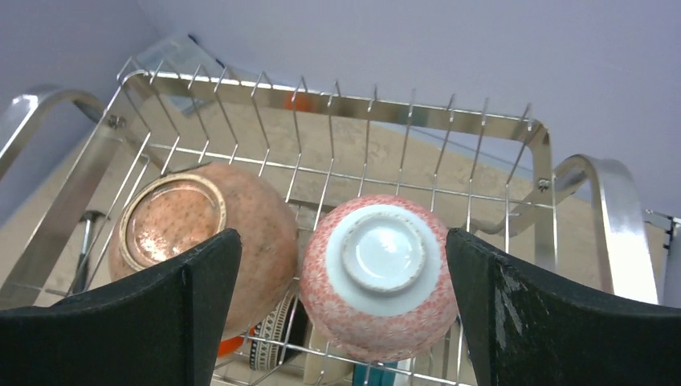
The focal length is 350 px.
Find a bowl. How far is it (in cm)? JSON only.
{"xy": [377, 291], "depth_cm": 19.3}
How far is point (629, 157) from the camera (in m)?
0.55
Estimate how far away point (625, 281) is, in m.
0.17
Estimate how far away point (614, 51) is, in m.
0.43
